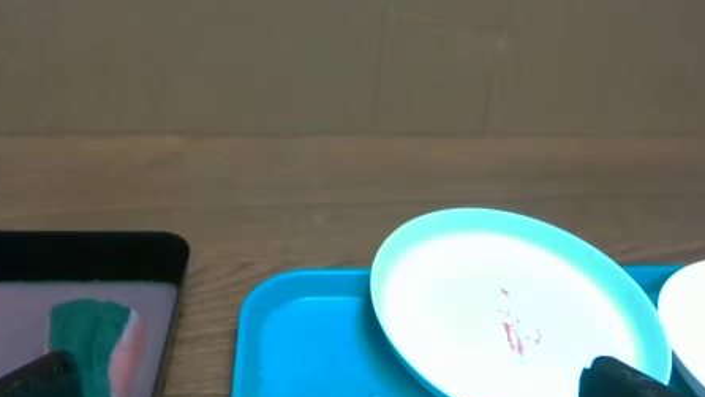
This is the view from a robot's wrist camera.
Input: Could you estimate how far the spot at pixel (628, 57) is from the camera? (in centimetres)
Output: About 64.0 cm
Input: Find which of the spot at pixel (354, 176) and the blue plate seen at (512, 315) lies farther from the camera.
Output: The spot at pixel (354, 176)
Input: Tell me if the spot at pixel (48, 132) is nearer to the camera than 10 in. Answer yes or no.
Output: No
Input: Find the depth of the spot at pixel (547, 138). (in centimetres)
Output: About 66.3 cm
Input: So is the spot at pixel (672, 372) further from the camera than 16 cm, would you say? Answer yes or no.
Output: Yes
